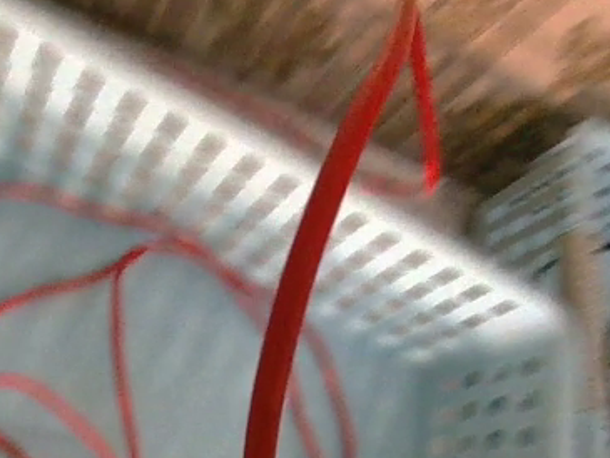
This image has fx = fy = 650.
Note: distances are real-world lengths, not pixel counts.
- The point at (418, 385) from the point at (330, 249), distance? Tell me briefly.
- It's about 95mm.
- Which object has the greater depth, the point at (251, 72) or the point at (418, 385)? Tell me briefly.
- the point at (251, 72)
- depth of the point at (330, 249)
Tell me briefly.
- Maybe 260mm.
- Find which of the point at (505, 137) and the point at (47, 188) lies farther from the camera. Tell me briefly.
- The point at (505, 137) sits farther back.
